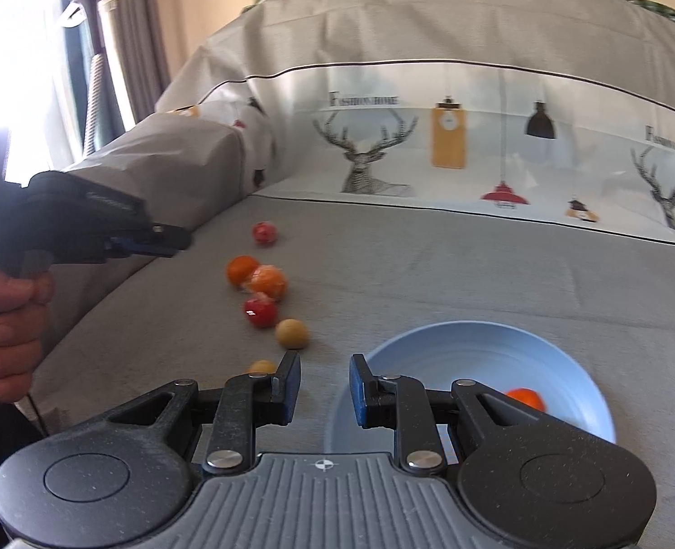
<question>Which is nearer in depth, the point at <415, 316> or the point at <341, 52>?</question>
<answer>For the point at <415, 316> versus the point at <341, 52>, closer to the camera is the point at <415, 316>.</answer>
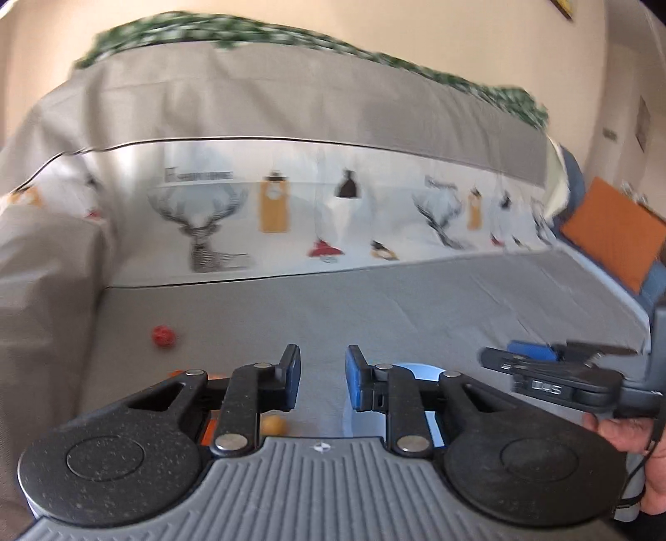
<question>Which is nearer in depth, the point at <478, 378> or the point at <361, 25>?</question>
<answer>For the point at <478, 378> versus the point at <361, 25>, closer to the camera is the point at <478, 378>.</answer>
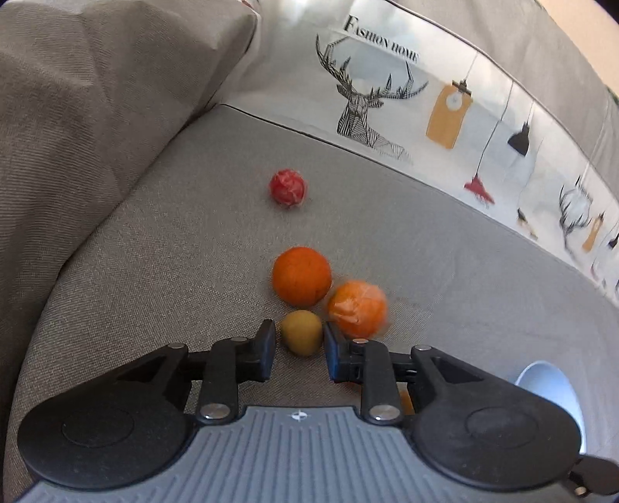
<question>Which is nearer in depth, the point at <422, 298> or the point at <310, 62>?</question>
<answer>For the point at <422, 298> versus the point at <310, 62>, closer to the camera is the point at <422, 298>.</answer>
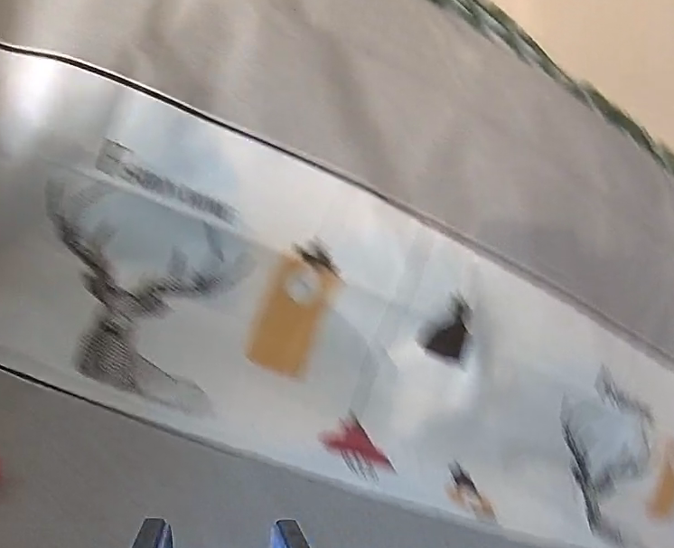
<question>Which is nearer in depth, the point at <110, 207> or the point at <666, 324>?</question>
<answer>For the point at <110, 207> versus the point at <666, 324>, closer to the camera is the point at <110, 207>.</answer>
